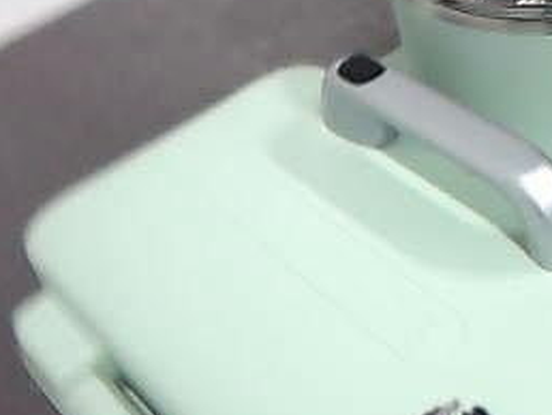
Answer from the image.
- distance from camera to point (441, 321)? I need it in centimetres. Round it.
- 35 centimetres, roughly.
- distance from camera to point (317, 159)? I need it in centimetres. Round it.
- 44 centimetres, roughly.
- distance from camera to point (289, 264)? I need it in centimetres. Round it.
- 39 centimetres, roughly.
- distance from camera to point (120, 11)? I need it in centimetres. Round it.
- 75 centimetres, roughly.
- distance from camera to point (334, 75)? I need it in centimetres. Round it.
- 42 centimetres, roughly.
